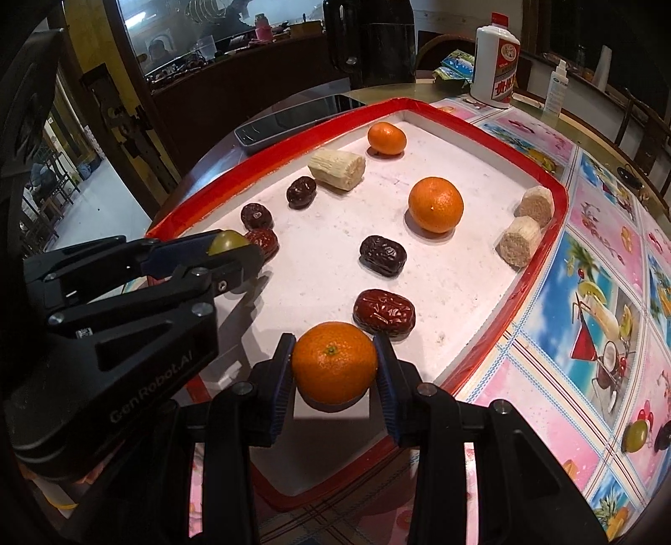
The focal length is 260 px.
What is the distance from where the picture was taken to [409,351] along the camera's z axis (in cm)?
12.6

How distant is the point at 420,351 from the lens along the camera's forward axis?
0.412 feet

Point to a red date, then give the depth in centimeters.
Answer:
[385, 312], 12.1 centimeters

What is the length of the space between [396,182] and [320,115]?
16.3cm

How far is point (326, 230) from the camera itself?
17.2 cm

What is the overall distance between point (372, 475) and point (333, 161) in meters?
0.195

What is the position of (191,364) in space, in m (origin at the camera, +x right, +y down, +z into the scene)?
(-0.041, 0.026, 0.064)

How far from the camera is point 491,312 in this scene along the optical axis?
0.132 m

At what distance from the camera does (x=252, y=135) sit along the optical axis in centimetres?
26.5

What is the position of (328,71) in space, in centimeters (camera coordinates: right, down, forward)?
(-2.5, -103.0, 100.1)

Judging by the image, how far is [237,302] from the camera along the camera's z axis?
0.152m

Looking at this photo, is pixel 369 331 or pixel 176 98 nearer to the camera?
pixel 369 331

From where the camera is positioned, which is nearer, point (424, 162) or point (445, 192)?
point (445, 192)

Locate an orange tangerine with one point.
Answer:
(334, 362)

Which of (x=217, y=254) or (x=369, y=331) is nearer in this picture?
(x=217, y=254)

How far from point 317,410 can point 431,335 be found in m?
0.071

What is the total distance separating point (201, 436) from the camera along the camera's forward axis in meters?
0.059

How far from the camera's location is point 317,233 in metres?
0.172

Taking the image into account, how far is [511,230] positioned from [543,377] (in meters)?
0.095
